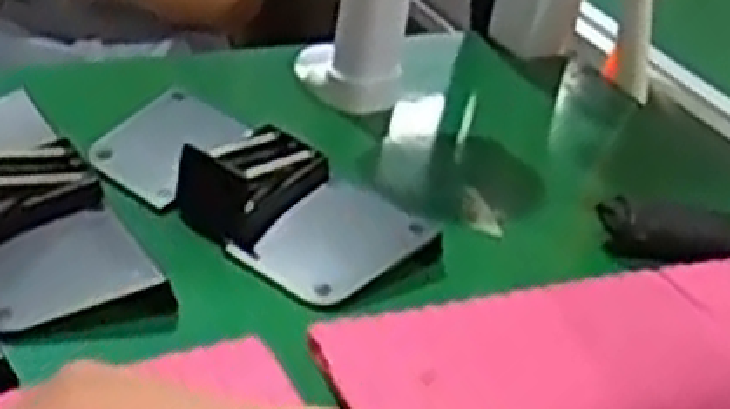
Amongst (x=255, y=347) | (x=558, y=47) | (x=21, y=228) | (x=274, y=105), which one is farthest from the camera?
(x=558, y=47)

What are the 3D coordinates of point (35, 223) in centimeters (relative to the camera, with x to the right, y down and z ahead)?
(-13.8, 0.8, 52.4)

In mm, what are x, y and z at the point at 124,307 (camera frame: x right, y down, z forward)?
(-95, 40, 493)

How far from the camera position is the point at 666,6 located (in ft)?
6.28

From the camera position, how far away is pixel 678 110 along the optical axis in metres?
0.76

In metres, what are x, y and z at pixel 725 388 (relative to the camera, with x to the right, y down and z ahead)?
(0.143, 0.073, 0.505)

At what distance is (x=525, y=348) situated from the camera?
504 mm

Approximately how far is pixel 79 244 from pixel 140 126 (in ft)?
0.35

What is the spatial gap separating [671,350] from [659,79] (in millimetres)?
300

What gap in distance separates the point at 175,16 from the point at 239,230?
0.57 meters

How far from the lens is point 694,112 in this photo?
0.77 m

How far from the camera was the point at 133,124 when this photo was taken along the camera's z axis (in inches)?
23.91

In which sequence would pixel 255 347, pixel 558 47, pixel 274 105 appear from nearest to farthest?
1. pixel 255 347
2. pixel 274 105
3. pixel 558 47

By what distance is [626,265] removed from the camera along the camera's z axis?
588 millimetres

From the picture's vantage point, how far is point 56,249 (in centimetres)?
51.0

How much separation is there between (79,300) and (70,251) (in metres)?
0.03

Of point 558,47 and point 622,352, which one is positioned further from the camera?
point 558,47

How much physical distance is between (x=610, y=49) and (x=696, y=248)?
241 millimetres

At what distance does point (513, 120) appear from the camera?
0.77 m

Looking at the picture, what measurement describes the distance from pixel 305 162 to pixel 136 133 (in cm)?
8.5

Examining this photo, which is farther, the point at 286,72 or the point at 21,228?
the point at 286,72

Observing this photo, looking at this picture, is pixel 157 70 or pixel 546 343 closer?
pixel 546 343

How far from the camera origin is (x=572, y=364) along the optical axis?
50.0 cm
